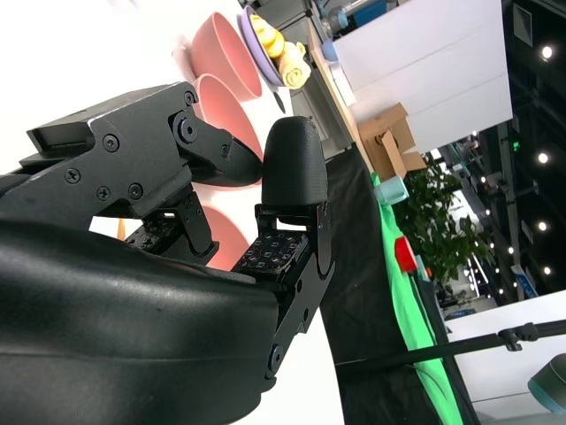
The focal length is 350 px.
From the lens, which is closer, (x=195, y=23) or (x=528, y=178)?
(x=195, y=23)

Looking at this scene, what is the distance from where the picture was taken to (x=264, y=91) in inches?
30.04

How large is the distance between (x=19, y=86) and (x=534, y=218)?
195.65 inches

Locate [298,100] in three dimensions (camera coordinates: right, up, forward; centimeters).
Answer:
(6.8, 59.0, 180.2)

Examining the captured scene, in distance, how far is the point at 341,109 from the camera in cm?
175.2

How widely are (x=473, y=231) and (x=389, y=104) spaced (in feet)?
5.995

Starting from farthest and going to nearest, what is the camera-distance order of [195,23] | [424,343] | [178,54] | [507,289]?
[507,289], [424,343], [195,23], [178,54]

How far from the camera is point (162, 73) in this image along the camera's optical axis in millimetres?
427

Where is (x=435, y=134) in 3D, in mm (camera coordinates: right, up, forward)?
(965, 519, 2231)

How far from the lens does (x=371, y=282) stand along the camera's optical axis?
2.948 feet

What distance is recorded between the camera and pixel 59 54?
287mm

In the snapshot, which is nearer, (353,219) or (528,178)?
(353,219)

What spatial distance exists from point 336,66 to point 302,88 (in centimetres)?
24.0

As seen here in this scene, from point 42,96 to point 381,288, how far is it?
0.797 m

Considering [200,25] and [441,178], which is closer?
[200,25]

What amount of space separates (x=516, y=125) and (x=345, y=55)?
109.44 inches

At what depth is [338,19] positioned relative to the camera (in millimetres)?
1926

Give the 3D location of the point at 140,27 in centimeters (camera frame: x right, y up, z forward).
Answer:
(-17.6, 22.8, 42.0)

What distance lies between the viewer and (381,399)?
75.4 cm

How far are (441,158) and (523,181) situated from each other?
1.073 meters

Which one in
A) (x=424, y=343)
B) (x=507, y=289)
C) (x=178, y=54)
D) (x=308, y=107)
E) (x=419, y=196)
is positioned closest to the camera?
(x=178, y=54)

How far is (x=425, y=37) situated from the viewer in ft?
6.011

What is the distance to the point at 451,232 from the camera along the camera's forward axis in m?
3.374
